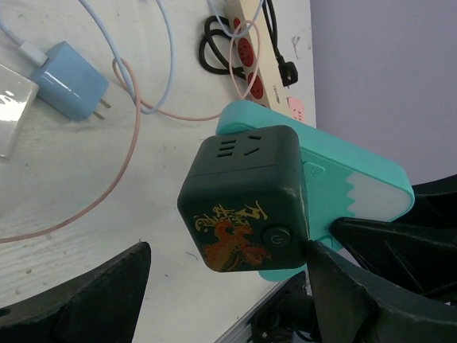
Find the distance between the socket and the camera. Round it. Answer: That's 0.13 metres.
